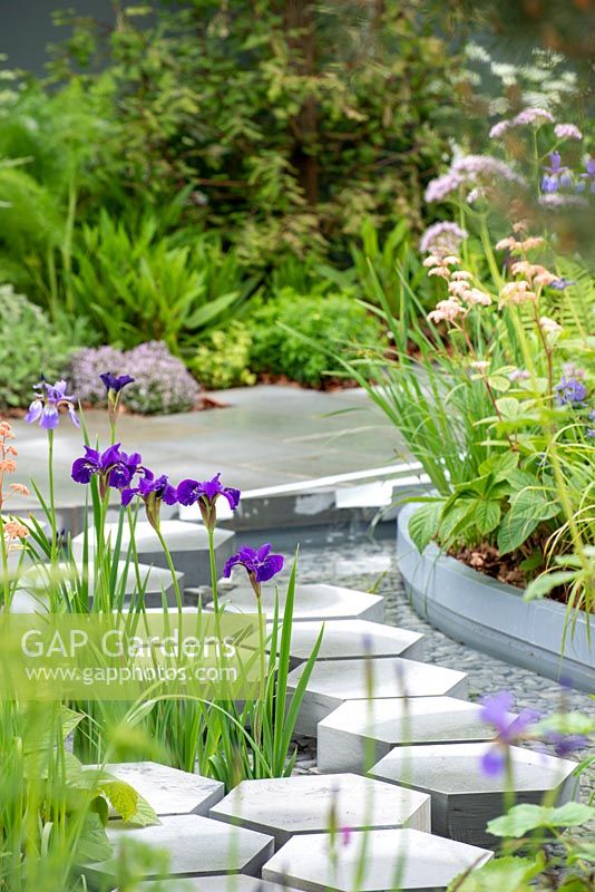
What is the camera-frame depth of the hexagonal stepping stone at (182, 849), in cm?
428.1
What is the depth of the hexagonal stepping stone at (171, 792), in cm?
474.6
